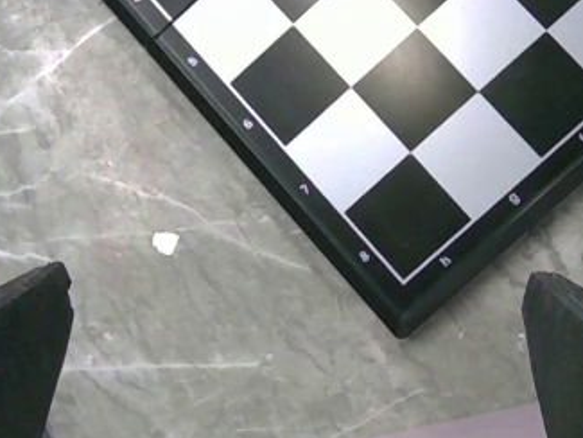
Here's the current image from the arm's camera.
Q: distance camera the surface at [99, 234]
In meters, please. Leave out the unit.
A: 0.31
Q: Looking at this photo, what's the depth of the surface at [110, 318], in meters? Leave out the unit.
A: 0.31
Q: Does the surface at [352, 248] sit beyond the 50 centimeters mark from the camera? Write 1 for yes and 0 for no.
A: 0
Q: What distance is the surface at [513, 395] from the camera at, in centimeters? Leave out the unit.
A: 28
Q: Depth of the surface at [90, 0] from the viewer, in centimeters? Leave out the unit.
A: 31
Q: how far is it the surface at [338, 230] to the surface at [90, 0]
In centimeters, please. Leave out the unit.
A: 14
